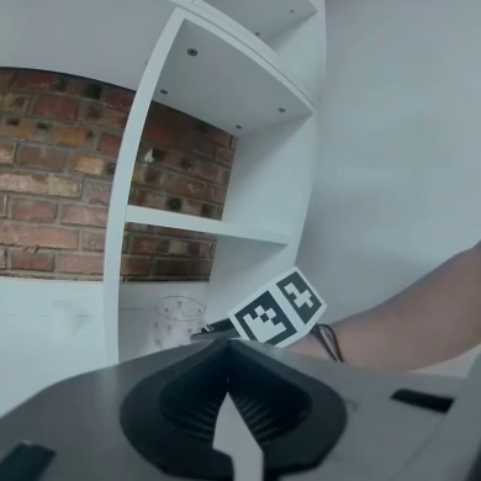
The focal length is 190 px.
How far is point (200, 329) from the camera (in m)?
0.30
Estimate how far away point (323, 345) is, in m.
0.18
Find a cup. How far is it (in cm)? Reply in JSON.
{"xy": [179, 323], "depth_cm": 28.0}
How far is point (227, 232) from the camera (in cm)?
23.9
